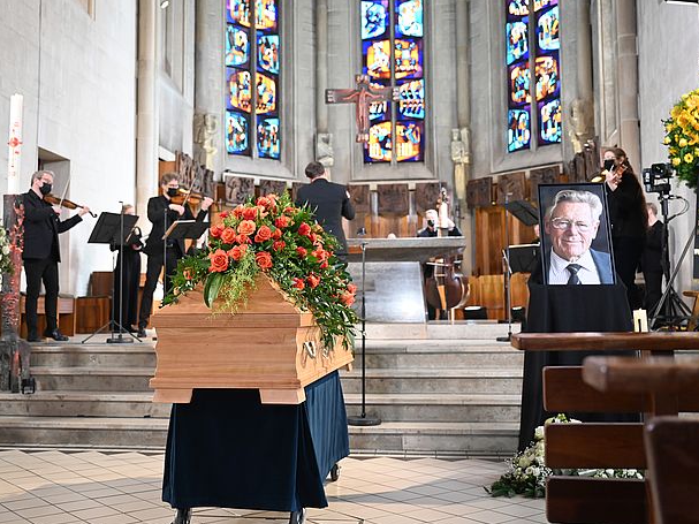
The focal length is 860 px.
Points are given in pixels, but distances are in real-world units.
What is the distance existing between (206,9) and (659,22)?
30.4ft

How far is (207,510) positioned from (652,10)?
9.23m

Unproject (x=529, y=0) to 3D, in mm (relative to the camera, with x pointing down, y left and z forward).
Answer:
(-5274, -3619, 17425)

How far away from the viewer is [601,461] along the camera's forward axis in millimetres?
2575

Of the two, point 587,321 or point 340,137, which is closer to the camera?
point 587,321

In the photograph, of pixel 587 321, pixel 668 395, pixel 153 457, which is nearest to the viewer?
pixel 668 395

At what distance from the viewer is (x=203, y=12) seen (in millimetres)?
16708

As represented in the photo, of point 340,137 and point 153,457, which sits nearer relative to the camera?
point 153,457

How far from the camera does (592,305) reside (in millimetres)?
4898

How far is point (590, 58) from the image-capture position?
15.5m

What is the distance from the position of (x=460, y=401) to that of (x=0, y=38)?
22.2 ft

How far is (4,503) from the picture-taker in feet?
14.6

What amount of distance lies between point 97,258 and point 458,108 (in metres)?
9.41

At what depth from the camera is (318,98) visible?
1883cm

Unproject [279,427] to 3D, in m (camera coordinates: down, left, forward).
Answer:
(0.73, 0.31, 3.81)

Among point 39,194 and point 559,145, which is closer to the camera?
point 39,194

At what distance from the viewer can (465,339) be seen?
8.95m

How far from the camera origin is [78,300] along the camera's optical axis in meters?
10.9

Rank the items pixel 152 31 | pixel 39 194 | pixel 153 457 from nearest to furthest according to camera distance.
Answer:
pixel 153 457, pixel 39 194, pixel 152 31

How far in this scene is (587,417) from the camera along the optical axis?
4.97 metres

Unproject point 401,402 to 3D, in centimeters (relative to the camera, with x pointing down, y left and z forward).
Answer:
(103, -38, 633)

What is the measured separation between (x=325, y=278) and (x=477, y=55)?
49.3 ft

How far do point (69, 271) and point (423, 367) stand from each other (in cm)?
568
